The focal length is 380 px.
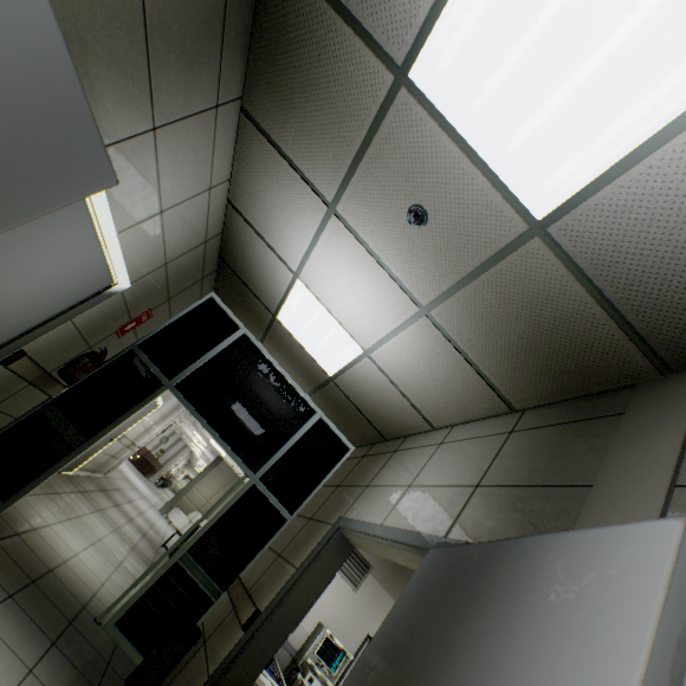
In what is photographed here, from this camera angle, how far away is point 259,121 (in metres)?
2.72

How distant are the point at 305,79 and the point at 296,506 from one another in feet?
14.7

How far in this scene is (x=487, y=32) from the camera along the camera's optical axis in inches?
61.8

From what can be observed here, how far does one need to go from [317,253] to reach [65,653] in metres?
3.77

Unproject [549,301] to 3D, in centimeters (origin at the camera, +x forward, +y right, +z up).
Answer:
(208, 112, 22)

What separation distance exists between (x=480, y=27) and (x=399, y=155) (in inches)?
26.4

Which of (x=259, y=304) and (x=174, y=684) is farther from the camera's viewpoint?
(x=259, y=304)

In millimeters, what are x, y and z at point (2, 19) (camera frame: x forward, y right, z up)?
(1180, -1054, 1001)

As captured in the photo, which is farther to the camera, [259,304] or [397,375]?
[259,304]

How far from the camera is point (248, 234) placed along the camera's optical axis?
3.76 m

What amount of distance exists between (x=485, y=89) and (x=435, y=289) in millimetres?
1153

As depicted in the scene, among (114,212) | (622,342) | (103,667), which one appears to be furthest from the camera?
(103,667)

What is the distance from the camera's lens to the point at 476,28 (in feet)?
5.21

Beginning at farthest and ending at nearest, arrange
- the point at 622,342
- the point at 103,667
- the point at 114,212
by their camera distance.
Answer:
the point at 103,667
the point at 114,212
the point at 622,342

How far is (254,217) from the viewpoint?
3501 millimetres

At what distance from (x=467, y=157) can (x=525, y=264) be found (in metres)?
0.63

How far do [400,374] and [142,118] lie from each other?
8.68 feet

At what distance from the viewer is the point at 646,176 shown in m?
1.51

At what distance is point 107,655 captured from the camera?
3389 mm

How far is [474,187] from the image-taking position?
198 cm

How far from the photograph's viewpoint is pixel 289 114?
8.22ft

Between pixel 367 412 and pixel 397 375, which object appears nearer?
pixel 397 375

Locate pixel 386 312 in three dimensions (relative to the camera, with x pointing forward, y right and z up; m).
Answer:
(3.07, 0.35, 0.24)
